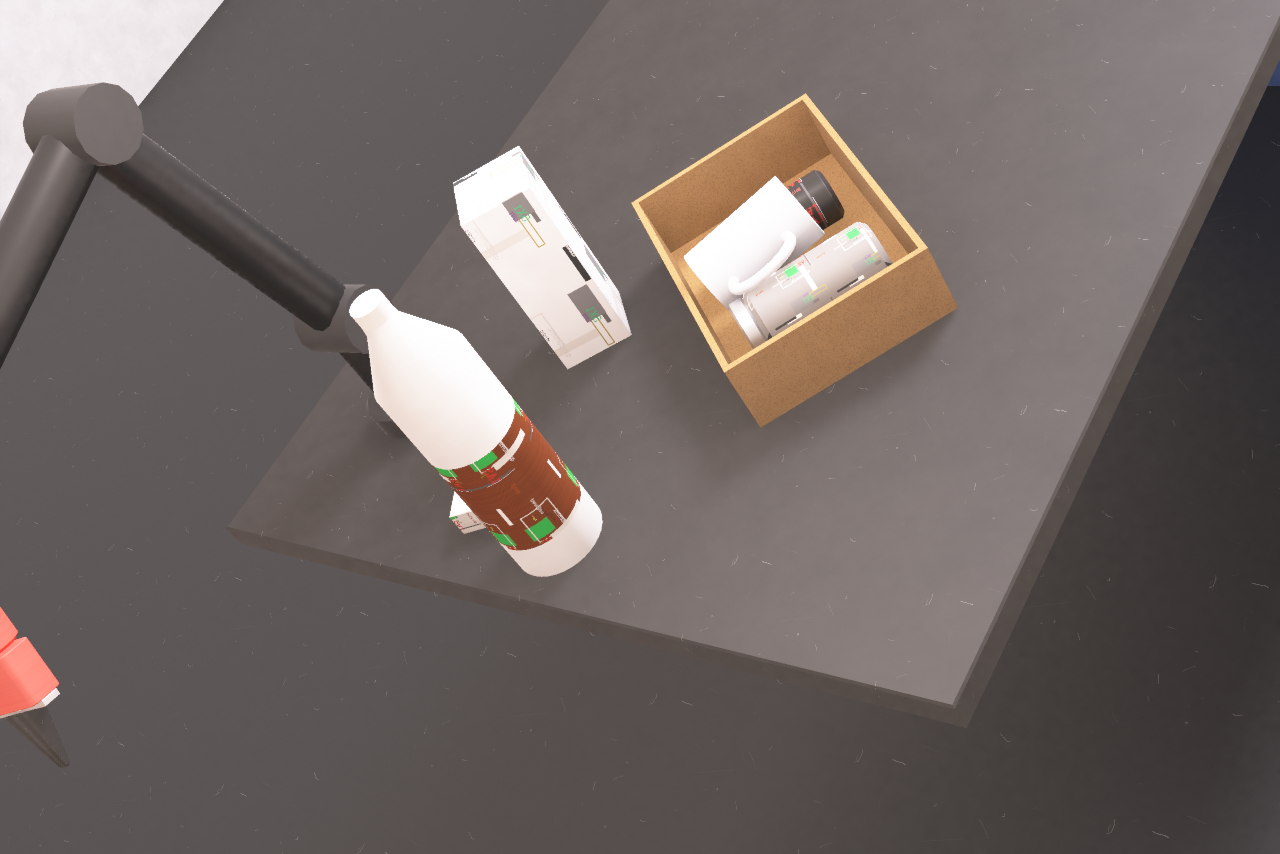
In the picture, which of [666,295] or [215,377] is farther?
[215,377]

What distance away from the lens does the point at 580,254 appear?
163.0cm

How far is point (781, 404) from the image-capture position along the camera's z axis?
4.915ft

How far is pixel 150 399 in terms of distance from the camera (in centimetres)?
364.0

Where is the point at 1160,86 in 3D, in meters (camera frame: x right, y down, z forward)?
(0.470, -0.307, 1.550)

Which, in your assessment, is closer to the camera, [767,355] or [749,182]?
[767,355]

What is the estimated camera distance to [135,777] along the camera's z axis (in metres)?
2.861

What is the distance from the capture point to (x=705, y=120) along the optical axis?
1863 millimetres

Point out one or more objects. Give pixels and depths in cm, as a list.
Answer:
- bottle [477, 438]: 139.6 cm
- mug [753, 243]: 153.0 cm

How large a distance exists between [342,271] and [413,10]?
96.7 cm

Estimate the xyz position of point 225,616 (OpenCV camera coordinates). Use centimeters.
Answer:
(-73.1, 33.4, 302.9)

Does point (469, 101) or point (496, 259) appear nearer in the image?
point (496, 259)

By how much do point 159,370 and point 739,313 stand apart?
2466 mm

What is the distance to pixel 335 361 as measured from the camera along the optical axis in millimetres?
3396

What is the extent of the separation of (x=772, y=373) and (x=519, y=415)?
0.726 ft

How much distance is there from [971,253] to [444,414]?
0.497 metres

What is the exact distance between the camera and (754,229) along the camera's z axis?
1530 millimetres

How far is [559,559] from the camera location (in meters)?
1.497
